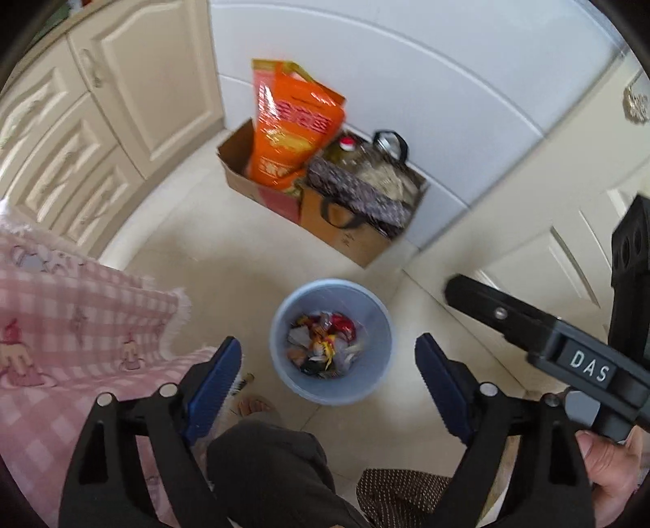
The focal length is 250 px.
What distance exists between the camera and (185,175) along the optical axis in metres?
0.810

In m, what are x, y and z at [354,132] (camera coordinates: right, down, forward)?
(0.073, -0.371, 0.593)

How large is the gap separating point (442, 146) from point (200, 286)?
0.775 m

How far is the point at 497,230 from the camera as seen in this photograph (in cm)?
42.8

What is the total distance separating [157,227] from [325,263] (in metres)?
0.619

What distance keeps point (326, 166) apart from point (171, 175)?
69.4 centimetres

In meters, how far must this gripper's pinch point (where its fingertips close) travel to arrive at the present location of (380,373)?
0.393

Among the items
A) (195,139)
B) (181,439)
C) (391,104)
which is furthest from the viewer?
(195,139)

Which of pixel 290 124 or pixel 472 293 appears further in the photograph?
pixel 290 124

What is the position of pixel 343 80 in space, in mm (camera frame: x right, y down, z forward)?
(38, -451, 464)

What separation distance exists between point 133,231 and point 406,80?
3.205 feet

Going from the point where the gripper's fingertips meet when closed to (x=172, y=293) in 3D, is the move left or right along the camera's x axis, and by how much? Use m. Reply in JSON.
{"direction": "left", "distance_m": 0.213}

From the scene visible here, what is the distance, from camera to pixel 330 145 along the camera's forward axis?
23.18 inches

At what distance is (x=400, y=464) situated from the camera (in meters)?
0.623

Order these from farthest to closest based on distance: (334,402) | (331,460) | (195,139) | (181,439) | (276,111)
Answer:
(195,139) > (331,460) > (276,111) > (334,402) > (181,439)

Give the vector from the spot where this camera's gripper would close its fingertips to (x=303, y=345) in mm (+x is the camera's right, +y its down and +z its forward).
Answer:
(-66, 165, 528)

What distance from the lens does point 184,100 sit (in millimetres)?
599

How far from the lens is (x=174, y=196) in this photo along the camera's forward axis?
78.1 cm

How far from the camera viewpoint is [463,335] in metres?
0.790

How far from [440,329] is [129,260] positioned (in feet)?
3.701

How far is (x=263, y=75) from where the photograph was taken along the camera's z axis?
0.497 m

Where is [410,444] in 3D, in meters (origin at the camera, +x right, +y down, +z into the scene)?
(0.275, 0.572, 0.651)

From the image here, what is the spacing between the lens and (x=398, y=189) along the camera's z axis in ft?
1.930

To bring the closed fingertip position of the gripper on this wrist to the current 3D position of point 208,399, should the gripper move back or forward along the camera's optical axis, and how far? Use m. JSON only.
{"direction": "back", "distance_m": 0.055}

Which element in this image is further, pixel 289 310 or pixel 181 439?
pixel 289 310

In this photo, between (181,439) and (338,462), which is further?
(338,462)

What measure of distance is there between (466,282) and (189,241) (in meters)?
0.835
